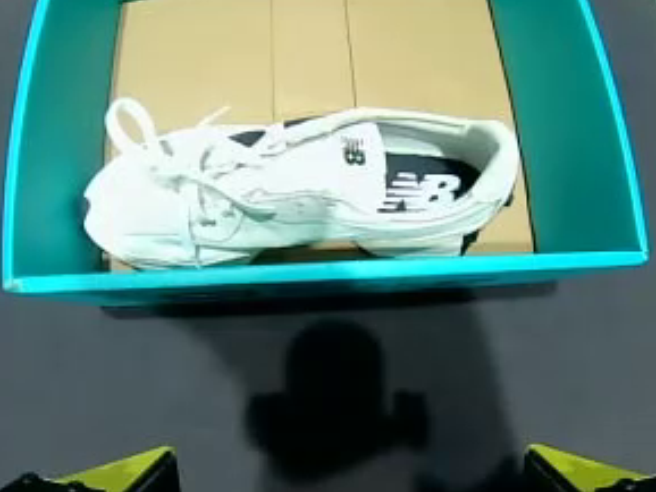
> Depth reading at the spot at pixel (450,107) in cm? No need to be exact. Leave out the unit.
39
> Measured from the camera, is the spot at pixel (557,411) farther than the spot at pixel (439,139)? Yes or no?
yes
> At what distance from the camera does the spot at pixel (32,350) appear in cm? No need to be exact. Leave out the unit.
34
> In this picture, how far from the camera is the spot at pixel (486,363) in cm? No need to be exact. Leave out the unit.
36
